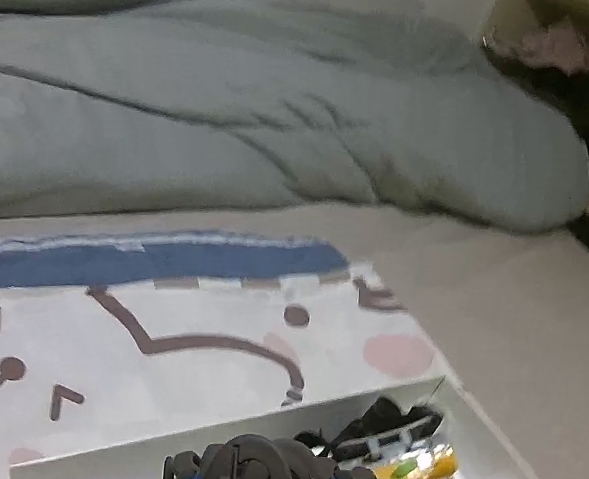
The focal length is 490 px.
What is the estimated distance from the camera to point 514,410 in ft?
1.492

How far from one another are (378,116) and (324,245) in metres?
0.260

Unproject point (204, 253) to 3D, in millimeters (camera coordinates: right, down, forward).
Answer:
(-86, 12, 469)

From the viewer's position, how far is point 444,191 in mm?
802

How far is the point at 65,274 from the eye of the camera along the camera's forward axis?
0.361m

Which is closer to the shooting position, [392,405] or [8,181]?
[392,405]

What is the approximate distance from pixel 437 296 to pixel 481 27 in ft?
3.754

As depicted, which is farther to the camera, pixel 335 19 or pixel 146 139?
pixel 335 19

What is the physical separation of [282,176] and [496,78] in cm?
85.6

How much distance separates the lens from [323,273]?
50.9 centimetres

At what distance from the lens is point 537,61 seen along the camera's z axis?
118.2 cm

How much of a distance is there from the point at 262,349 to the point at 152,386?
4.06 inches

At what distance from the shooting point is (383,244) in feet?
2.191

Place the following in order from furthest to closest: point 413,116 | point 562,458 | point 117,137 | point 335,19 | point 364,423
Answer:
1. point 335,19
2. point 413,116
3. point 117,137
4. point 562,458
5. point 364,423

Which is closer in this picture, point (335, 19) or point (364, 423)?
point (364, 423)

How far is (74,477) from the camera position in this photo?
20.7 centimetres

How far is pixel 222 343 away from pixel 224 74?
374 millimetres

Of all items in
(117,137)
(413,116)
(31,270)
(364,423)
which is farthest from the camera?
(413,116)

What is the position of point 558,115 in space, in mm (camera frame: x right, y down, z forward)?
(633, -338, 1063)

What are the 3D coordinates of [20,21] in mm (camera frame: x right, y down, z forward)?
(-352, -322, 551)

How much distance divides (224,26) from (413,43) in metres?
0.444

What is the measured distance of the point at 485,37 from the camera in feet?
4.443

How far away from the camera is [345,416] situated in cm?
30.1
